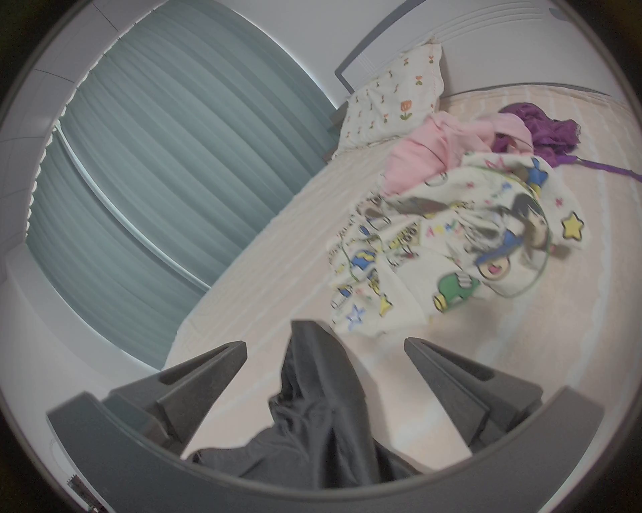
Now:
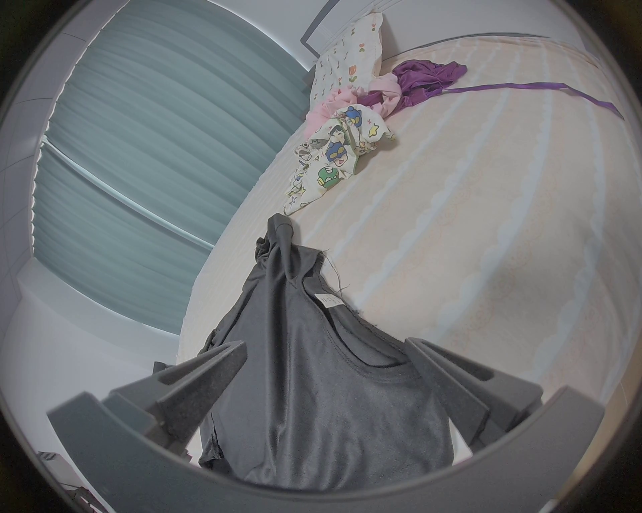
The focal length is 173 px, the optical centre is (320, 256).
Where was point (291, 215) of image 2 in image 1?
[346, 341]
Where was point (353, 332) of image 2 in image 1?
out of view
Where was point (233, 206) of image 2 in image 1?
[237, 247]
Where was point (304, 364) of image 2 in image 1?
out of view
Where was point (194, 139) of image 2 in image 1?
[205, 164]
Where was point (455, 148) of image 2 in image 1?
out of view
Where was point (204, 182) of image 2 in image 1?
[208, 214]
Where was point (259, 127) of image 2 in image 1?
[278, 162]
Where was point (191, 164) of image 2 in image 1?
[197, 191]
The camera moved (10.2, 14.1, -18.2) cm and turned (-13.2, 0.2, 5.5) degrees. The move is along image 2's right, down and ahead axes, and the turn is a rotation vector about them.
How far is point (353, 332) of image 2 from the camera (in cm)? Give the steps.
In image 1: out of view, so can't triangulate
Depth by eye ≈ 15.4 cm
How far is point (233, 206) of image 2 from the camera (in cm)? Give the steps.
In image 1: (237, 247)
Lens distortion: too large to triangulate
Depth by eye ≈ 143.5 cm
